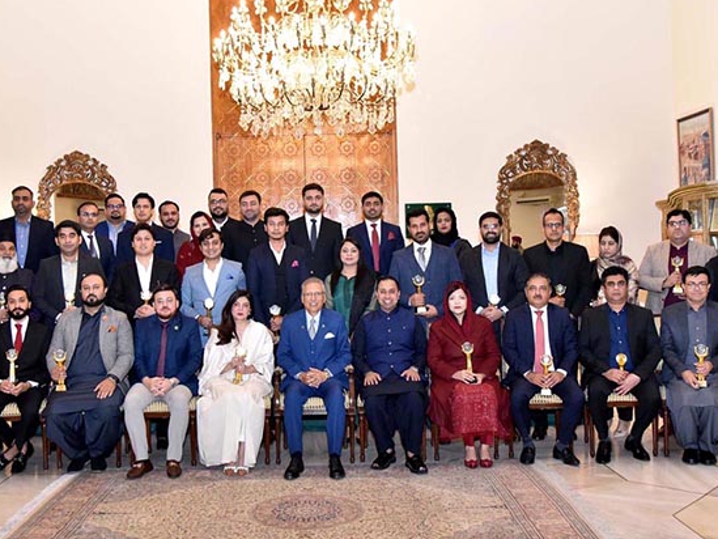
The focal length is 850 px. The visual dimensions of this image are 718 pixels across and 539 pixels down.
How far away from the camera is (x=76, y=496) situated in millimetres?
4841

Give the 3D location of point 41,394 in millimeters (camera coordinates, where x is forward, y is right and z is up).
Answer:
(5534, -2093, -823)

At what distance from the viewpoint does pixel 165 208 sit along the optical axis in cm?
733

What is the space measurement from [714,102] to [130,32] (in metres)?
6.35

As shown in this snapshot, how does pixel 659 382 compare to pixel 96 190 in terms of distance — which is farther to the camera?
pixel 96 190

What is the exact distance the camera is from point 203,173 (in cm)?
963

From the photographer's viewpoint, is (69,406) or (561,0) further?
(561,0)

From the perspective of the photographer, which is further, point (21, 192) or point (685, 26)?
point (685, 26)

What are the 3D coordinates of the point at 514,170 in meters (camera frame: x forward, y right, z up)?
(9.59, 1.72, 1.10)

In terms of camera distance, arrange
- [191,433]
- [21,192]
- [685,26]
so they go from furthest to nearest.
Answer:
[685,26] → [21,192] → [191,433]

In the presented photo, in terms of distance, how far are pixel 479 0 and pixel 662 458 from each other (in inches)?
230

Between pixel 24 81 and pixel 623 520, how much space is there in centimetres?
806

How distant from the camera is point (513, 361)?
5816 mm

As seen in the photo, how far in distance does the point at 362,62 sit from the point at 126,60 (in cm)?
410

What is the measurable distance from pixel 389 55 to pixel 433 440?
301 centimetres

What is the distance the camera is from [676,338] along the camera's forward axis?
231 inches

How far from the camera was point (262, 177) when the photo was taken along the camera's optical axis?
383 inches

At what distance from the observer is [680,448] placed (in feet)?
19.6

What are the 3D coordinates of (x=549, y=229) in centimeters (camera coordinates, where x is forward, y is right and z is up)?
(653, 144, 30)

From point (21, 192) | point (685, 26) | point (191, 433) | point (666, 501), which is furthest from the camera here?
point (685, 26)

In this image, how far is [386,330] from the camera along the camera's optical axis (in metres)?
5.79

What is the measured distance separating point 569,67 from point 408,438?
5.69 metres

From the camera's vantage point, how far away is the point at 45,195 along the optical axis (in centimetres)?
951
